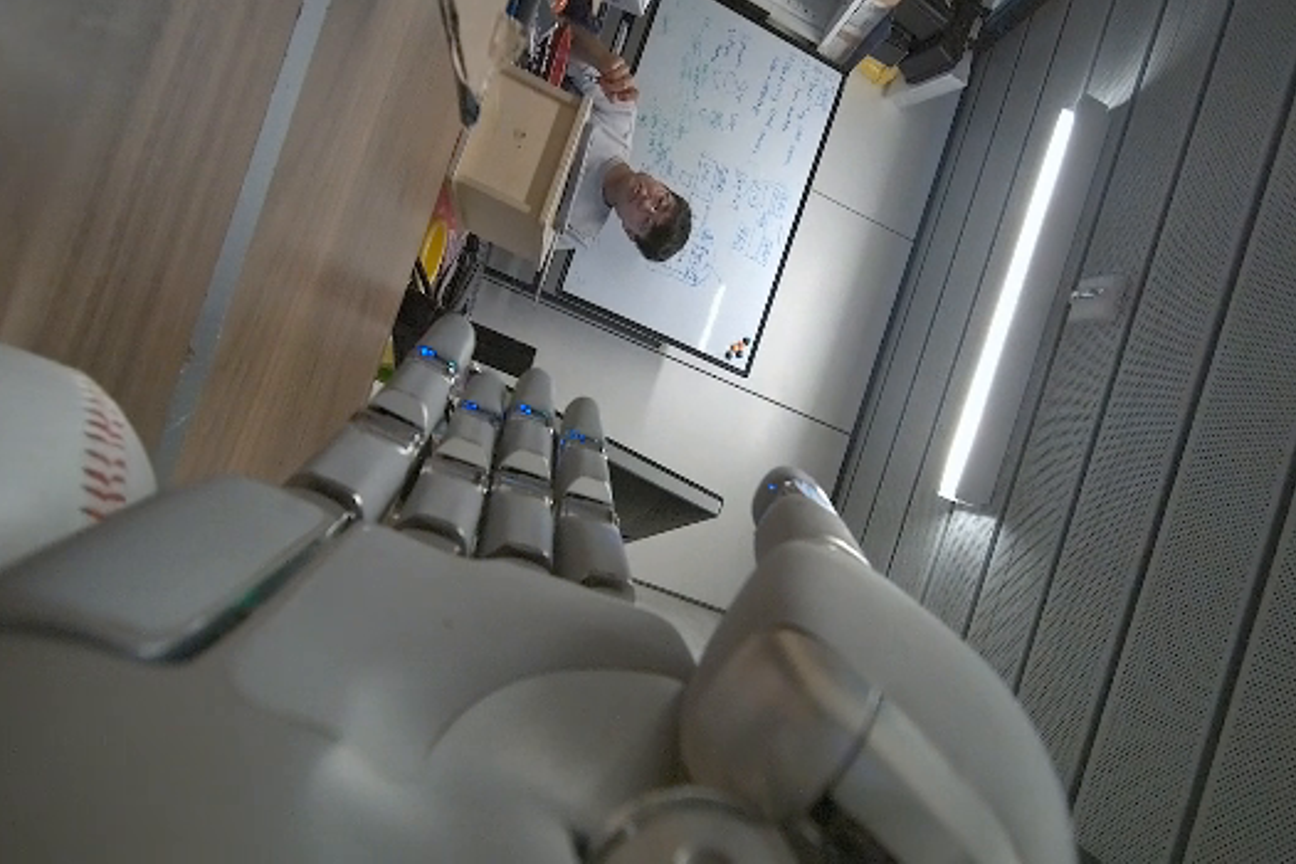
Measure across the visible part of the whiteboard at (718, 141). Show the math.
Actual size ≈ 114.2 cm
Edges: (653, 332), (758, 26)
Size in pixels = sqrt((758 - 653)^2 + (332 - 26)^2) = 324 px
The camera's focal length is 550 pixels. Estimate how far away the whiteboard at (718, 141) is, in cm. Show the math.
Depth = focal length * actual size / size in pixels = 550 * 114.2 / 324 = 193.9 cm
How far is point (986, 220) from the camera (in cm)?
207.2
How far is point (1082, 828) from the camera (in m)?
1.229
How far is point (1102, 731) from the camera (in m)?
1.247
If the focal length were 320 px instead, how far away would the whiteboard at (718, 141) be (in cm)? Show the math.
Depth = focal length * actual size / size in pixels = 320 * 114.2 / 324 = 112.8 cm
